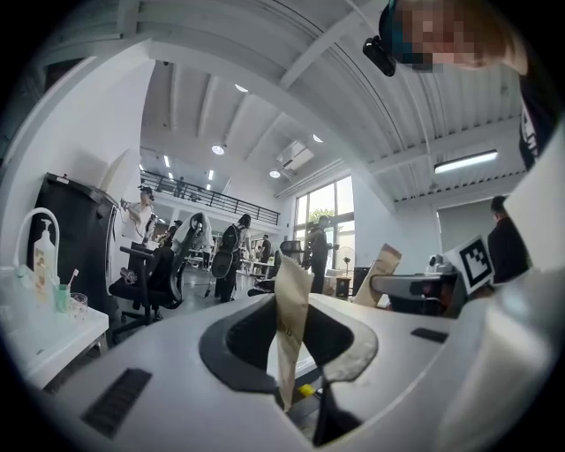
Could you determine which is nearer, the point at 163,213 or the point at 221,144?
the point at 163,213

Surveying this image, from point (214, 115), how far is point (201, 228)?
591.3 cm

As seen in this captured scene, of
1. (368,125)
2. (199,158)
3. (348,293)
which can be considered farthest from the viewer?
(199,158)

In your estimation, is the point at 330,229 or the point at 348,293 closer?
the point at 348,293

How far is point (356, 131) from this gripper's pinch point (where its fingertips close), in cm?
220.3

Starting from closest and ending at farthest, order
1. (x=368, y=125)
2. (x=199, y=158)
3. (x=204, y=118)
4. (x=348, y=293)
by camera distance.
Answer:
(x=368, y=125)
(x=348, y=293)
(x=204, y=118)
(x=199, y=158)

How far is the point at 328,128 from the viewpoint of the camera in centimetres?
130.9

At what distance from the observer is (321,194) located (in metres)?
5.765

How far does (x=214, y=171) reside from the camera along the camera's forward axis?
5.866 m

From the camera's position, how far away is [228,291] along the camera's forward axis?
2.146m

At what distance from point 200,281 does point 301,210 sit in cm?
509.9

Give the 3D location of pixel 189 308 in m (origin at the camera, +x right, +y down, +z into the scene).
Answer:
(-1.333, 1.164, 1.470)

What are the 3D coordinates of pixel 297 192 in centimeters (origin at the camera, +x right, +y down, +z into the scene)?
(71.6, -169.8, 658.4)

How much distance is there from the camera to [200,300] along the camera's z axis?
1.840 m

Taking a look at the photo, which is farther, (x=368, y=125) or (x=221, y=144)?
(x=221, y=144)

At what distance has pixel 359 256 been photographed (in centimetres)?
365.2

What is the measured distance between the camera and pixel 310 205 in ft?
20.253

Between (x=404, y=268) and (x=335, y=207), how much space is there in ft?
10.572

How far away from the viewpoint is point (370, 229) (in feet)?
11.729

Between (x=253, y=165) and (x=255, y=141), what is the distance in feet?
4.858

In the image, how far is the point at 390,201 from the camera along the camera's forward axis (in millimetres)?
2742

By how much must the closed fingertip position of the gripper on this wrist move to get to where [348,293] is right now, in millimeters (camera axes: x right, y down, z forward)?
(1757, 1790, 3104)

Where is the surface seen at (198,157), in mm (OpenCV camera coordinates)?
(-4066, -3280, 5279)

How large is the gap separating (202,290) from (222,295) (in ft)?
2.105

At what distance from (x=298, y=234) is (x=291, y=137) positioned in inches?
169.48

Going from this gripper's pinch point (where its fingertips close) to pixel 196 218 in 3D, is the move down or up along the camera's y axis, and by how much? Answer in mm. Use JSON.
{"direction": "up", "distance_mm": 123}

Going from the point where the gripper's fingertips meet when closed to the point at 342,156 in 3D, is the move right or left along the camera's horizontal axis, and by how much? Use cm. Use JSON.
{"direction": "right", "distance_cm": 85.6}
